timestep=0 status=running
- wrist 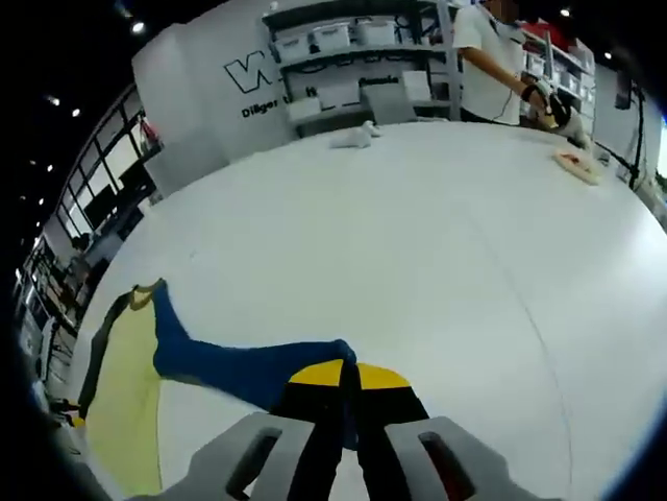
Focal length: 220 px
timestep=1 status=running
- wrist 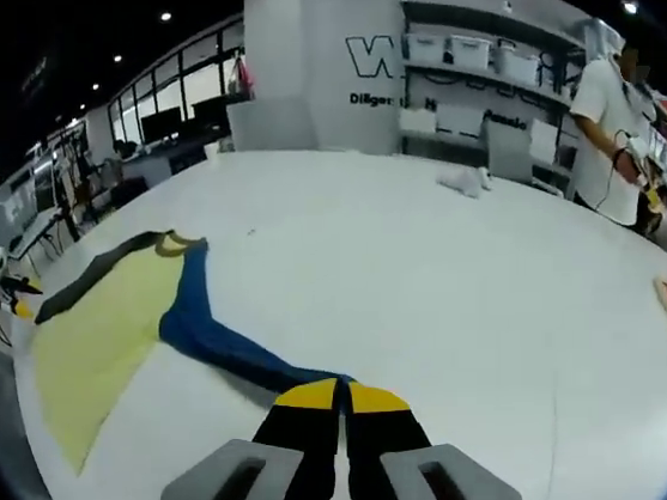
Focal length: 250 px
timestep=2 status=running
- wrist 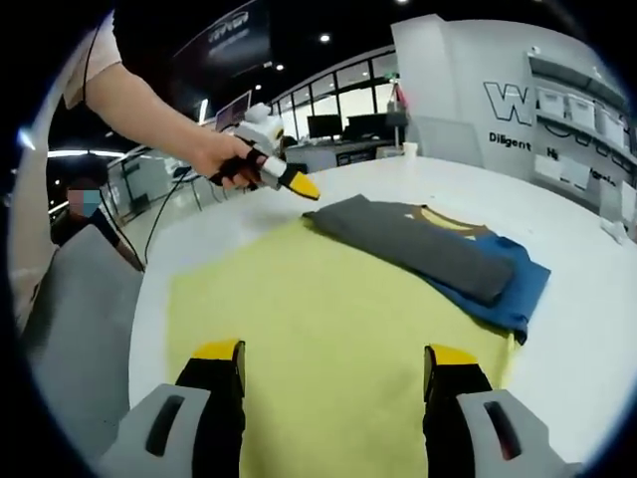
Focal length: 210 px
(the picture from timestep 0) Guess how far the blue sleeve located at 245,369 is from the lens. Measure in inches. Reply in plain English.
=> It's 7.2in away.
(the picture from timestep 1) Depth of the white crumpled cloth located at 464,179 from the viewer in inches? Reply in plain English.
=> Roughly 22.5in from the viewpoint.
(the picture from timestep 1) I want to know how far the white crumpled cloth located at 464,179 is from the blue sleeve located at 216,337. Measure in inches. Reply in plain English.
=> Close to 24.8in.
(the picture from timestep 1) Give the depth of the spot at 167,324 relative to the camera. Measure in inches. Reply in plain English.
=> I'd say 10.4in.
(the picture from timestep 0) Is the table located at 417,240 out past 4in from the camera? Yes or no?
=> yes
